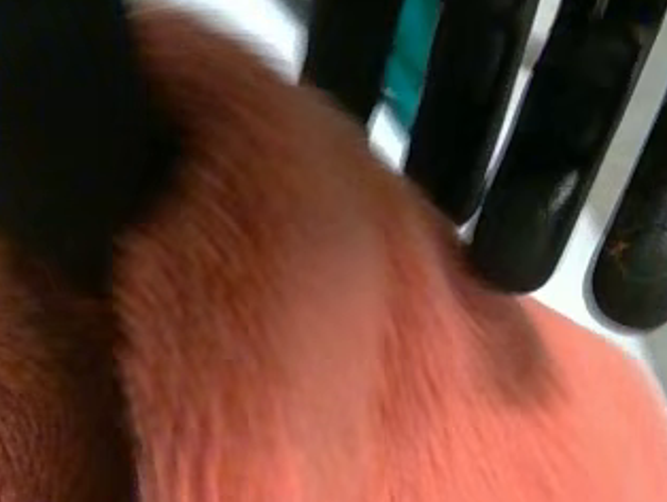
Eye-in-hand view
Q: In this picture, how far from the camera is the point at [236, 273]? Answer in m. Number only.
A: 0.089
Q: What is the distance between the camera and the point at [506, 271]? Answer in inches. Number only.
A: 4.9
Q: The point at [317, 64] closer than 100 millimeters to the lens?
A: no
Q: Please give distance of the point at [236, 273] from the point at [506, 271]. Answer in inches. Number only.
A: 1.9
